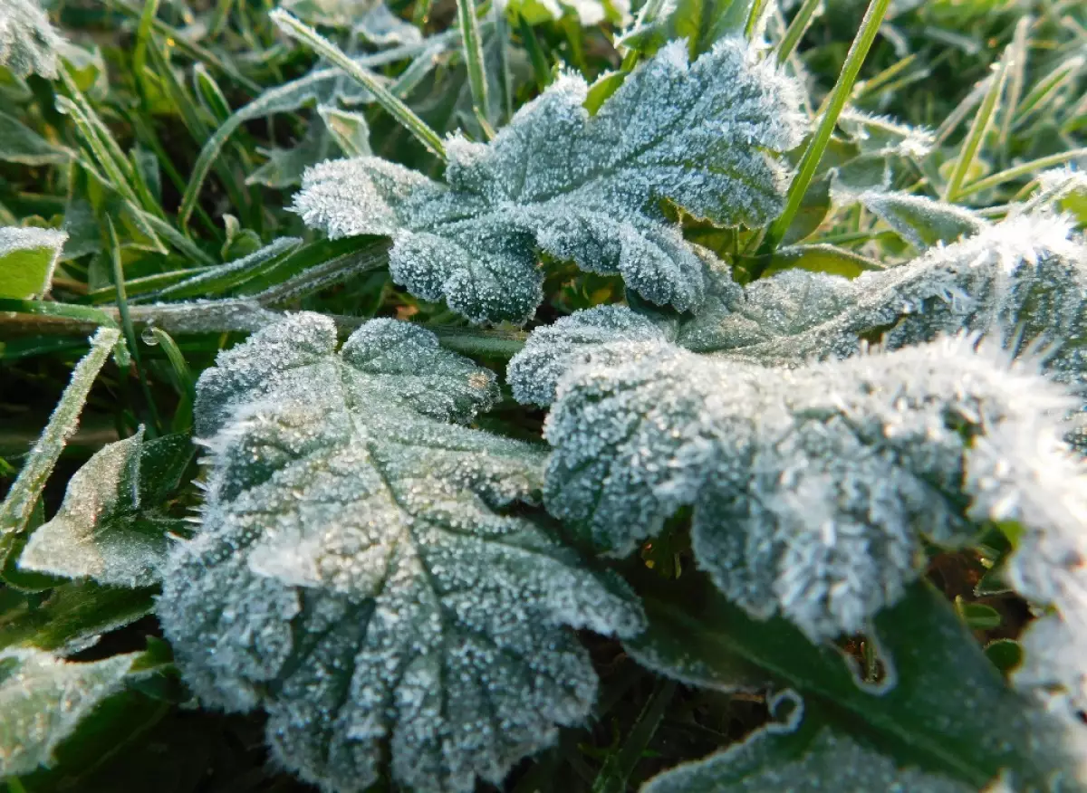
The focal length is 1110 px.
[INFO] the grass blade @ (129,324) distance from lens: 11 cm
